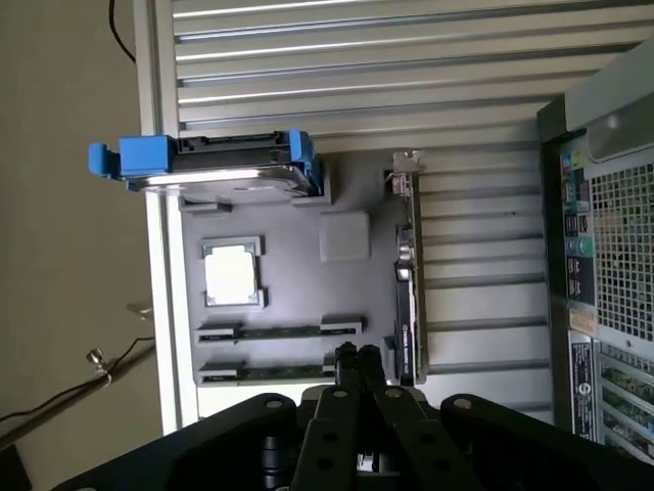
In reality, the square silver processor at x=230, y=258 is 5 cm wide.
